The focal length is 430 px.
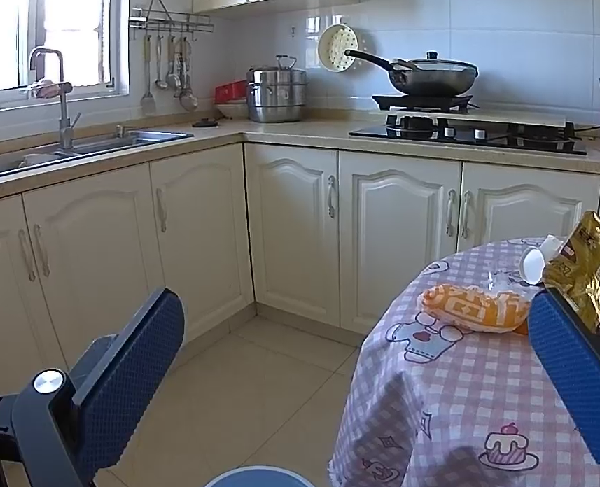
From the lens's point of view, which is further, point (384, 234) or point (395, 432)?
point (384, 234)

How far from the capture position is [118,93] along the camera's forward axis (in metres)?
1.705

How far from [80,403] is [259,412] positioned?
1.329 m

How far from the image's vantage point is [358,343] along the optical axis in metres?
1.587

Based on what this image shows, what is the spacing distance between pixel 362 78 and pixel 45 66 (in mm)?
1384

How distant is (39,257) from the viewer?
0.993 metres

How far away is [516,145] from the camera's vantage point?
1.142 m

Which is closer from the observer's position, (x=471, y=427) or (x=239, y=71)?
(x=471, y=427)

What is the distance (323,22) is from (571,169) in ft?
4.454

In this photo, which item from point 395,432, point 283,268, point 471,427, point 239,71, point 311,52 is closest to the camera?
point 471,427

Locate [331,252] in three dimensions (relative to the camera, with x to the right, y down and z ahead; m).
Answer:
(0.109, 0.033, 1.511)

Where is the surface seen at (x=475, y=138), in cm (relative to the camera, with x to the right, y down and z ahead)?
(52.4, -30.5, 119.1)

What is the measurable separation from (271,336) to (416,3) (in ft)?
4.920

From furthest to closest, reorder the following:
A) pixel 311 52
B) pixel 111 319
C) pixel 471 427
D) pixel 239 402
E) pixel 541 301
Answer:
pixel 311 52, pixel 239 402, pixel 111 319, pixel 471 427, pixel 541 301

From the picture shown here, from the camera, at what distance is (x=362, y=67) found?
70.63 inches

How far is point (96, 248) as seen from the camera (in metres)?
1.140

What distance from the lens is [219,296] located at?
1.634 meters

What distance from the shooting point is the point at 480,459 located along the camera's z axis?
308 millimetres

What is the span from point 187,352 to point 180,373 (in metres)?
0.090

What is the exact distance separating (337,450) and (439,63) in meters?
1.226

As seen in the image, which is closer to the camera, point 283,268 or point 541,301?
point 541,301

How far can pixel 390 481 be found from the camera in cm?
52.9

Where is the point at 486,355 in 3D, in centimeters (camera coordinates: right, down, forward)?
(19.1, 12.4, 41.8)
